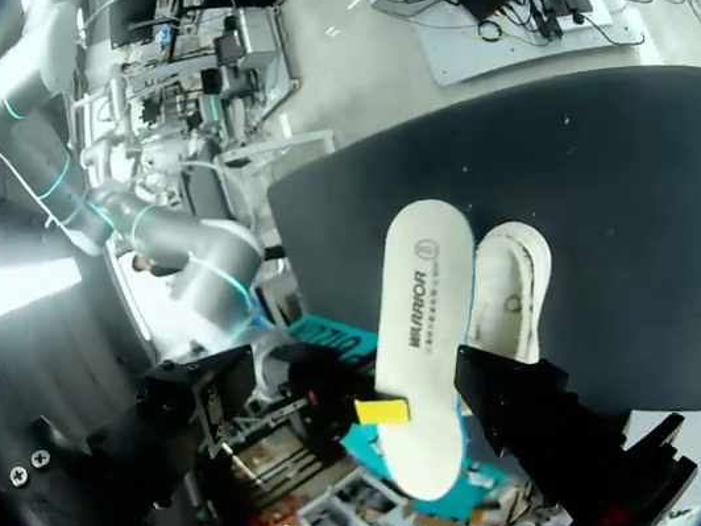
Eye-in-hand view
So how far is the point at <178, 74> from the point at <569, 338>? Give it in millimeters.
2341

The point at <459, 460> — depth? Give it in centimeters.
15.0

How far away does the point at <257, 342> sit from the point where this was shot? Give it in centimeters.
33.0

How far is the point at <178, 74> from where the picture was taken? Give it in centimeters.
136.1

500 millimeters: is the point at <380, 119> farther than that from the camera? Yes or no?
yes

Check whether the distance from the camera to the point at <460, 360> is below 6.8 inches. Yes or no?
yes

